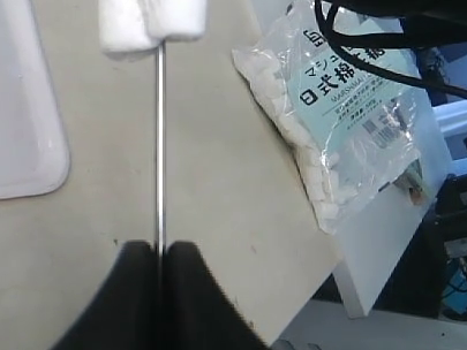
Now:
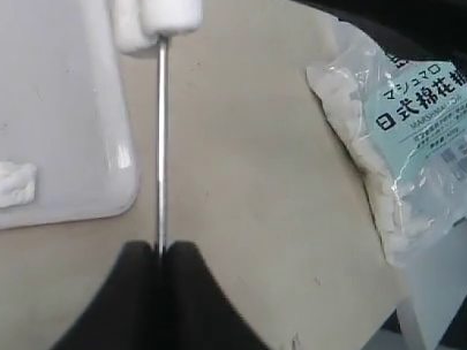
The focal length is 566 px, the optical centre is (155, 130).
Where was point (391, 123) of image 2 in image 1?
[314, 98]
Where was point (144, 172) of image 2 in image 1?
[73, 151]
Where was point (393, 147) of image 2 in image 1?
[317, 121]
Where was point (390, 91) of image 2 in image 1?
[311, 69]
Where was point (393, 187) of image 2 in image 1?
[321, 158]
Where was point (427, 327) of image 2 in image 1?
[362, 287]
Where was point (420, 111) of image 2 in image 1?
[339, 85]
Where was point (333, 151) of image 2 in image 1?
[263, 128]
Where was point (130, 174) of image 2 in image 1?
[61, 154]
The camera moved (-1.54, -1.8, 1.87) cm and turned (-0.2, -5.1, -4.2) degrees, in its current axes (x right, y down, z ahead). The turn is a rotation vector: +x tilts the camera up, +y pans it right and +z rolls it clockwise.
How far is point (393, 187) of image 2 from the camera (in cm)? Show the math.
Same point in image 1: (321, 158)
Lens distortion: small
Without the rotation = (321, 158) rotated by (0.2, 5.1, 4.2) degrees = (375, 171)
Disparity in x = 375 - 393 = -18 px
Pixels from centre = 375 - 155 = 220 px
Depth = (focal length * move right - pixels from centre * move ahead) / disparity = (566 * (-1.54) - 220 * 1.87) / (-18) = (-871.64 - 411.4) / (-18) = -1283.04 / (-18) = 71.3 cm
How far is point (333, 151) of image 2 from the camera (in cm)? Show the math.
Same point in image 1: (263, 128)
Lens distortion: small
Without the rotation = (263, 128) rotated by (0.2, 5.1, 4.2) degrees = (316, 136)
Disparity in x = 316 - 333 = -17 px
Pixels from centre = 316 - 155 = 161 px
Depth = (focal length * move right - pixels from centre * move ahead) / disparity = (566 * (-1.54) - 161 * 1.87) / (-17) = (-871.64 - 301.07) / (-17) = -1172.71 / (-17) = 69.0 cm
